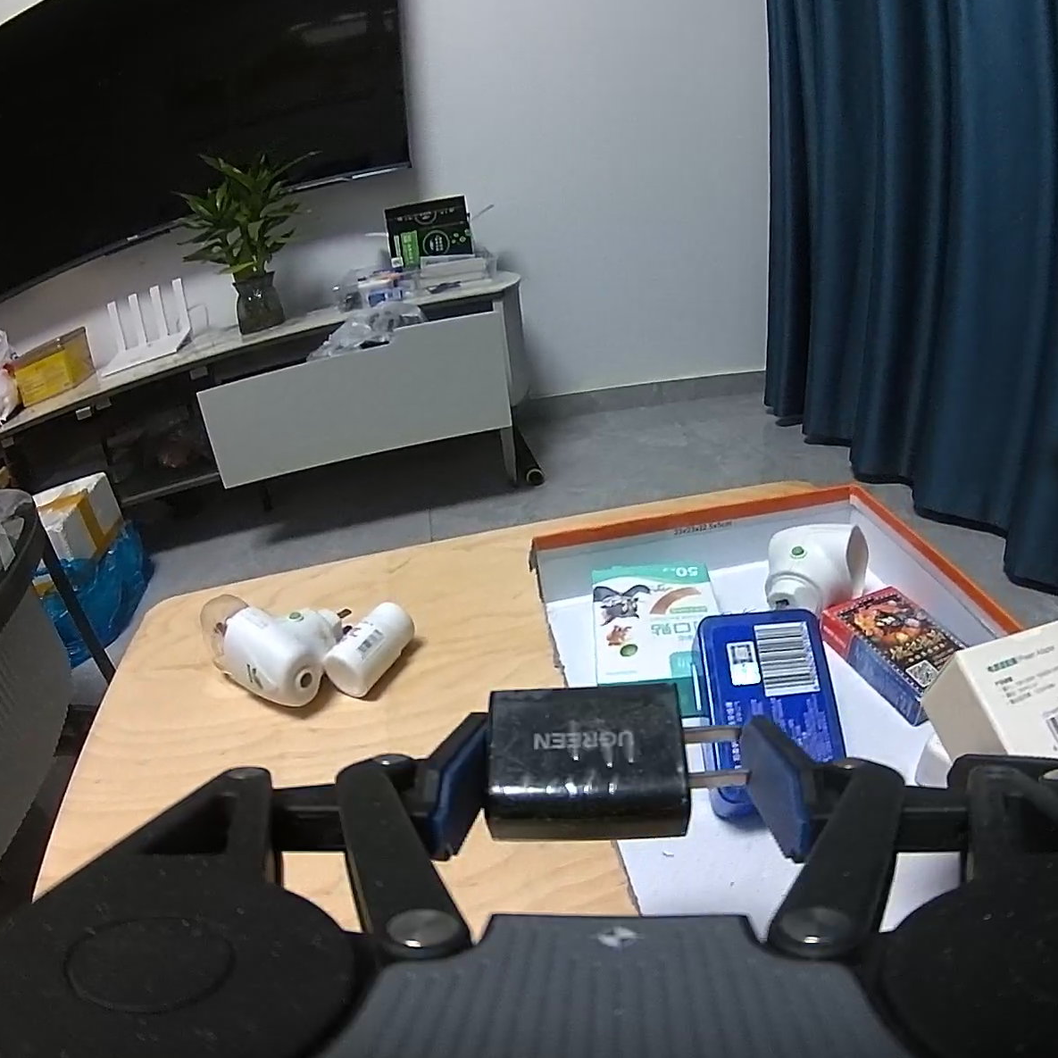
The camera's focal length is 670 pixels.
Question: Suppose something hits the black charger on the side next to the small bottle located at [369, 647]. Does the black charger move right or left in the image?
Answer: right

Question: If you rotated the image a full 360 degrees, which side of the small bottle located at [369, 647] would the black charger be on, left or right?
Answer: right

Question: Dragging both straight at the camera, does the black charger reach it after the small bottle located at [369, 647]?
Answer: no

Question: Where, right or left, would the TV cabinet located at [355, 397] be in a left-right mirrored copy of the picture?
Answer: right

